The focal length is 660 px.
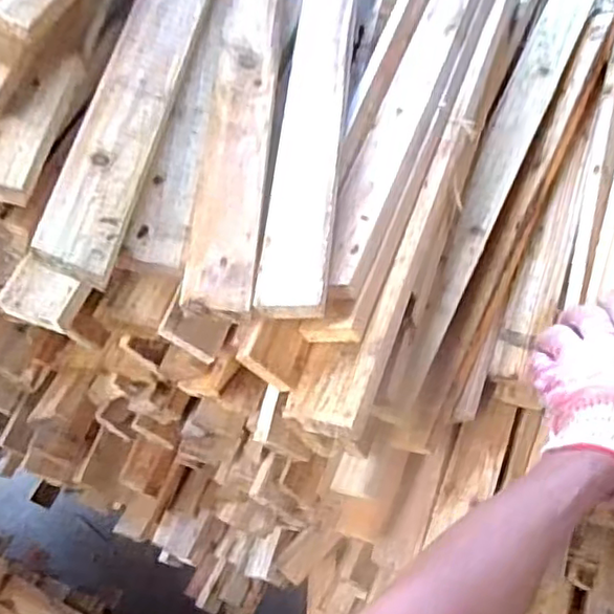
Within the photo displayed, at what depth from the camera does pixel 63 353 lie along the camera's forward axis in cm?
61.9

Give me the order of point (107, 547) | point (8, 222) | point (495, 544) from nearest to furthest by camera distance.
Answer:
point (495, 544) < point (8, 222) < point (107, 547)

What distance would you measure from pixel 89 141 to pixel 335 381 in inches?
8.23

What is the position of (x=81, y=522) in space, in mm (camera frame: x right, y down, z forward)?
(-506, 494, 1493)

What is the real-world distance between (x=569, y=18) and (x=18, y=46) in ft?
1.682

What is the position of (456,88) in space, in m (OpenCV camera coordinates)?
(0.123, -0.169, 0.564)

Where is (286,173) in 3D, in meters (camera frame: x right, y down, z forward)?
(-0.011, -0.084, 0.473)

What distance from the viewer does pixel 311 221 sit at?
1.457 feet

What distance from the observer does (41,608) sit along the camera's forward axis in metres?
0.976

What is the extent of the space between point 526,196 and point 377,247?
0.712 ft

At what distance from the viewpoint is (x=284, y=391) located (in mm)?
447

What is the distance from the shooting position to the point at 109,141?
0.448 m

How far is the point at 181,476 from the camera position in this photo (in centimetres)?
90.1

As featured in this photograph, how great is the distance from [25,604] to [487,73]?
3.091 ft

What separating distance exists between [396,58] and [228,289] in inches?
10.90

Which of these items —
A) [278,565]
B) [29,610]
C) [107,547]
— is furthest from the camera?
[107,547]

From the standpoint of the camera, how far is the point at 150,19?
50.6cm

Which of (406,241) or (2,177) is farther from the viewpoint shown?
(406,241)

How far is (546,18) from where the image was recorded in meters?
0.699

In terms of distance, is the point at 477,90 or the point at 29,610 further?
the point at 29,610

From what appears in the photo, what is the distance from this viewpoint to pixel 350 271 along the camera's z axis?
17.24 inches

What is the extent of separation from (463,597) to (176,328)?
25.3 centimetres
